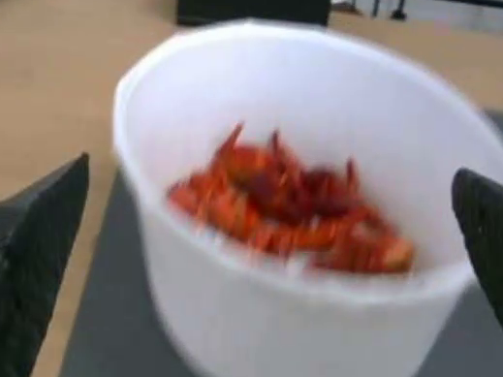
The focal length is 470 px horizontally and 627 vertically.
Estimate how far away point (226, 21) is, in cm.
63.0
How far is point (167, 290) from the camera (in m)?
0.251
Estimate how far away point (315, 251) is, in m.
0.317
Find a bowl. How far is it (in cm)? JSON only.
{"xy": [309, 223], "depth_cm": 33.4}
